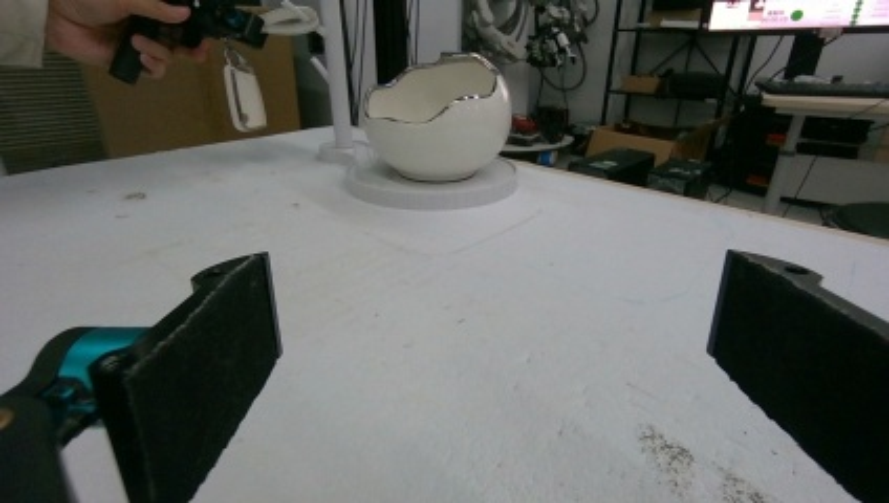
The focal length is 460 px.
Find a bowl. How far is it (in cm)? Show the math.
Location: (443, 143)
Opposite edges: (371, 144), (509, 98)
Size in pixels = √((509 − 371)² + (144 − 98)²) = 145 px
Actual size ≈ 12.3 cm
Distance = focal length × actual size / size in pixels = 460 × 12.3 / 145 = 39.0 cm
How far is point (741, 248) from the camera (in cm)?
31.5
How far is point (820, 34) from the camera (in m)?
1.317
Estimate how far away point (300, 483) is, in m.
0.150
